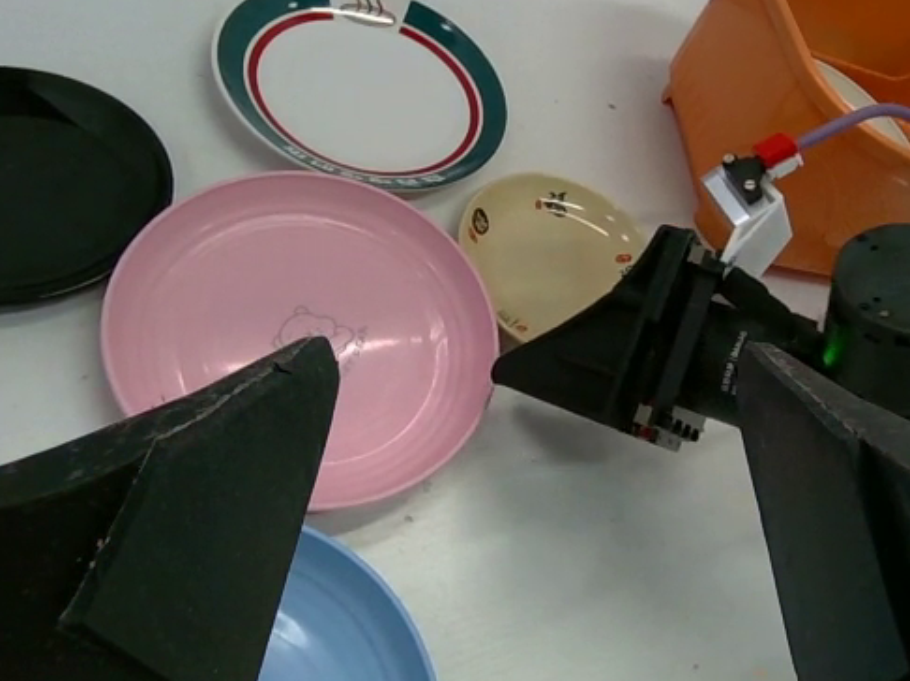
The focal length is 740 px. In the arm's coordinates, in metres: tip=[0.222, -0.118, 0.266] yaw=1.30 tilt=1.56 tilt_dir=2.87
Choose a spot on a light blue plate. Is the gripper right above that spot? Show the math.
Light blue plate: at (345, 655)
Going straight down, the gripper lands at: (312, 622)
Offset right in the picture ~ 0.018 m
Offset up in the picture ~ -0.011 m
Picture right, in the arm's axes = (cos(yaw), sin(yaw)) = (cos(1.30), sin(1.30)) = (0.267, 0.964)
Picture up, in the arm's axes = (-sin(yaw), cos(yaw)) = (-0.964, 0.267)
Move = offset right * picture right + offset up * picture up = 0.018 * (0.267, 0.964) + (-0.011) * (-0.964, 0.267) = (0.015, 0.014) m
Goal = tip + move = (0.222, -0.118) + (0.015, 0.014) = (0.237, -0.104) m
Length of the move = sqrt(0.015**2 + 0.014**2) = 0.021 m
Lined up (within 0.02 m)? 0.021 >= 0.02, so no
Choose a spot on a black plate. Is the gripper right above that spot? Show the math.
Black plate: at (72, 169)
Going straight down, the gripper lands at: (312, 622)
Offset right in the picture ~ -0.174 m
Offset up in the picture ~ 0.207 m
Picture right, in the arm's axes = (cos(yaw), sin(yaw)) = (cos(1.30), sin(1.30)) = (0.267, 0.964)
Picture up, in the arm's axes = (-sin(yaw), cos(yaw)) = (-0.964, 0.267)
Move = offset right * picture right + offset up * picture up = -0.174 * (0.267, 0.964) + 0.207 * (-0.964, 0.267) = (-0.246, -0.112) m
Goal = tip + move = (0.222, -0.118) + (-0.246, -0.112) = (-0.024, -0.230) m
Length of the move = sqrt((-0.246)**2 + (-0.112)**2) = 0.270 m
Lined up (within 0.02 m)? 0.270 >= 0.02, so no
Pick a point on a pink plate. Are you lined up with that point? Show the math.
Pink plate: at (263, 262)
Going straight down, the gripper lands at: (312, 622)
Offset right in the picture ~ -0.067 m
Offset up in the picture ~ 0.186 m
Picture right, in the arm's axes = (cos(yaw), sin(yaw)) = (cos(1.30), sin(1.30)) = (0.267, 0.964)
Picture up, in the arm's axes = (-sin(yaw), cos(yaw)) = (-0.964, 0.267)
Move = offset right * picture right + offset up * picture up = -0.067 * (0.267, 0.964) + 0.186 * (-0.964, 0.267) = (-0.197, -0.015) m
Goal = tip + move = (0.222, -0.118) + (-0.197, -0.015) = (0.025, -0.133) m
Length of the move = sqrt((-0.197)**2 + (-0.015)**2) = 0.198 m
Lined up (within 0.02 m)? 0.198 >= 0.02, so no
